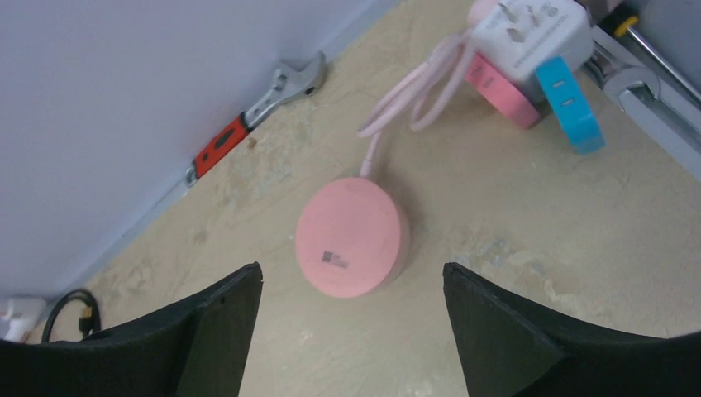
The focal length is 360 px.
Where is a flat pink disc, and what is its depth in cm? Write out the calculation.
Pixel: (354, 236)
Opposite edges: (309, 281), (392, 199)
Apparent size = sqrt((392 - 309)^2 + (281 - 199)^2) = 117 px
Physical size ≈ 10.0 cm
Depth = focal length * physical size / apparent size = 360 * 10.0 / 117 = 30.8 cm
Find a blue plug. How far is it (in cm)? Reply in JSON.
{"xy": [568, 103], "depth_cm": 20.4}
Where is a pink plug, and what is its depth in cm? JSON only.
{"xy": [498, 83], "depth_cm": 22.8}
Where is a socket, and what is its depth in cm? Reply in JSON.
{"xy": [533, 34], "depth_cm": 22.3}
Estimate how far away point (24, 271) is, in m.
0.517
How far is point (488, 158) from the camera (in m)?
0.288
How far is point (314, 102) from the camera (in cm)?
38.6
